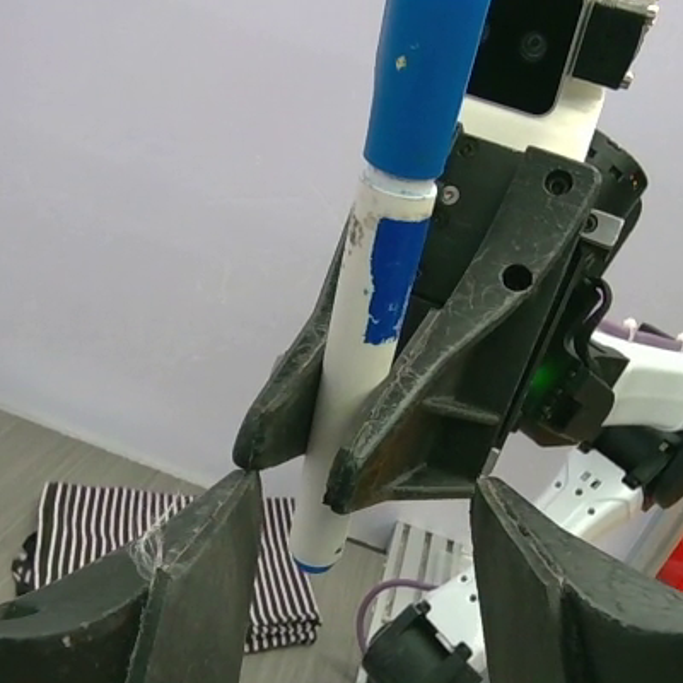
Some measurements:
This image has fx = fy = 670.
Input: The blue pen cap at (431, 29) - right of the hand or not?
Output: yes
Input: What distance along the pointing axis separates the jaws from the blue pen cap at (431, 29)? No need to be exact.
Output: 1 inch
